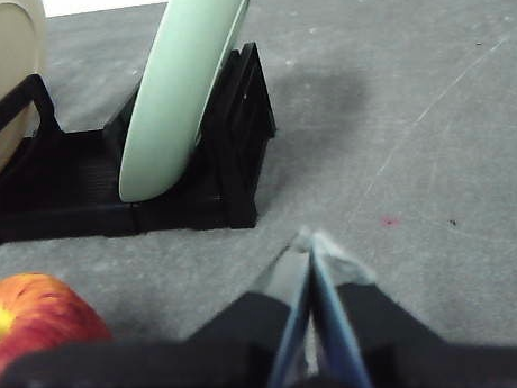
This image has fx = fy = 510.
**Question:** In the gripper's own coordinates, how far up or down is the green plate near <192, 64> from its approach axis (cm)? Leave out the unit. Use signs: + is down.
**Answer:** -2.2

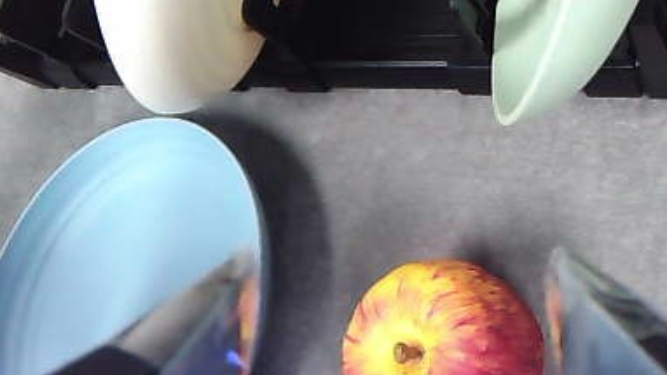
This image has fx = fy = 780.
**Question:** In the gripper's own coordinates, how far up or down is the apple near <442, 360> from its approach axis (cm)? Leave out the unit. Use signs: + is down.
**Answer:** 10.0

